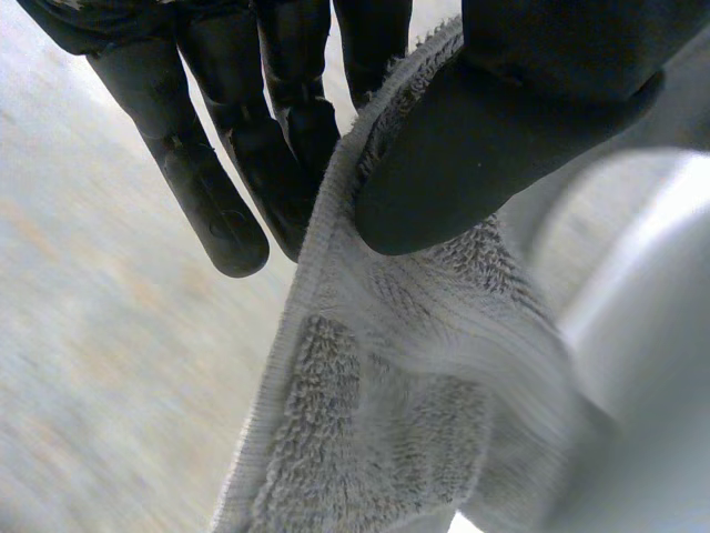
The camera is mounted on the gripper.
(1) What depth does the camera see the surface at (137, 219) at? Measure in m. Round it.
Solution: 0.56 meters
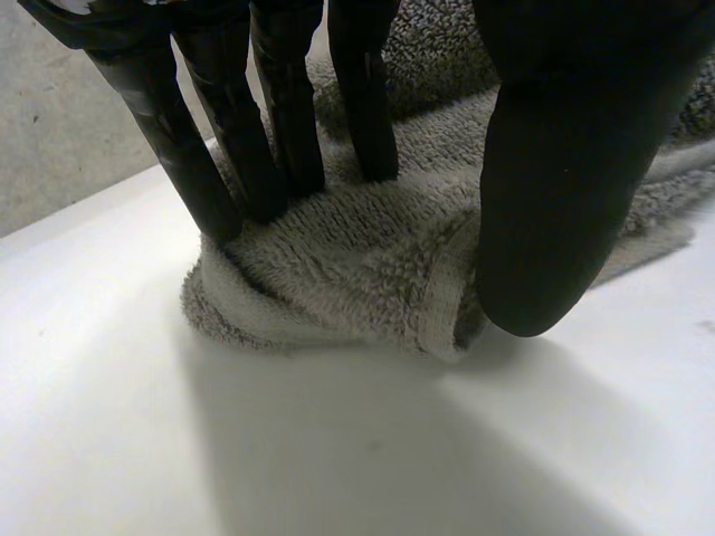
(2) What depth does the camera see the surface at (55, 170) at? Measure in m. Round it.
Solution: 0.52 meters
